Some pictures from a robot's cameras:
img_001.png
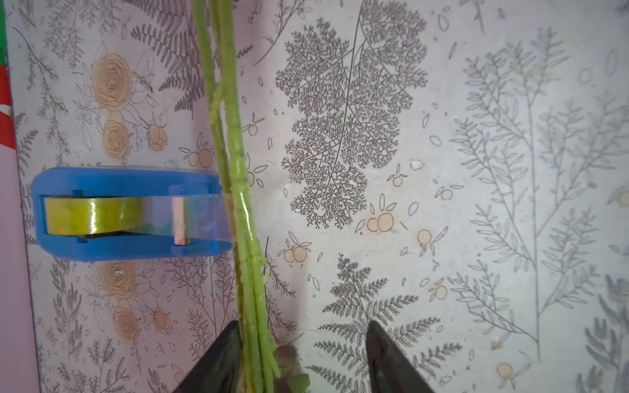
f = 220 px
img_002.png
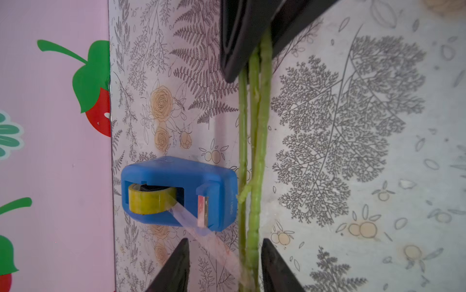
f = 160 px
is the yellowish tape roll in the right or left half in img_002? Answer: Left.
